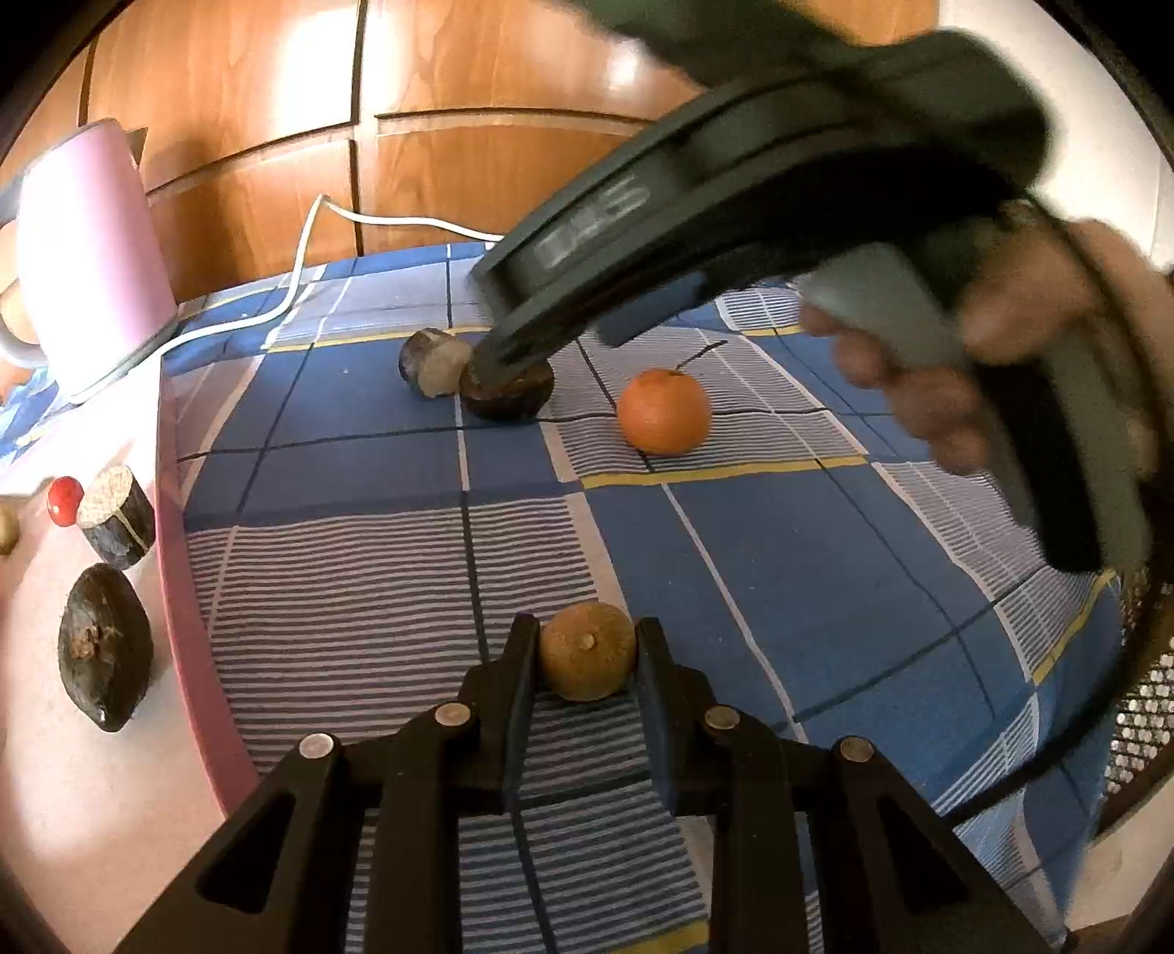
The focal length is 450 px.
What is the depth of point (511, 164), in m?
0.365
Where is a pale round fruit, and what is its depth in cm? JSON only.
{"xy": [588, 641], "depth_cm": 10.4}
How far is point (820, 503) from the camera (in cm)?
18.3
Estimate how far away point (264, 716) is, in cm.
9.1
